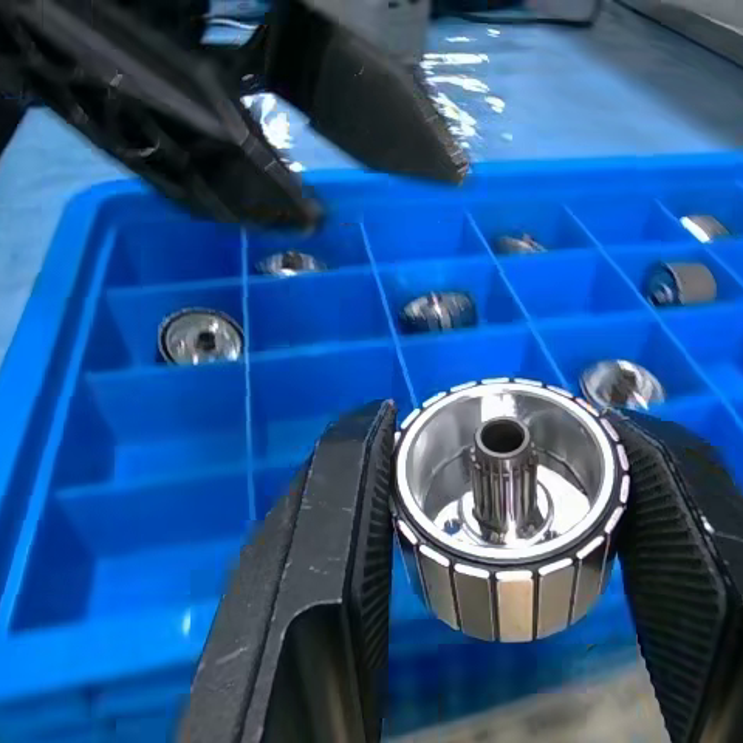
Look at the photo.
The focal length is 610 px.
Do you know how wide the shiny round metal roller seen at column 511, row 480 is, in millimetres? 31
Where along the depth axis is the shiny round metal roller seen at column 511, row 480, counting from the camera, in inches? 3.3
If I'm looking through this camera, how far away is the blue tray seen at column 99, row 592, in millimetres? 171
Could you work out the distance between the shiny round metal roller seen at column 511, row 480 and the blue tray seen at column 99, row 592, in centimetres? 14.5
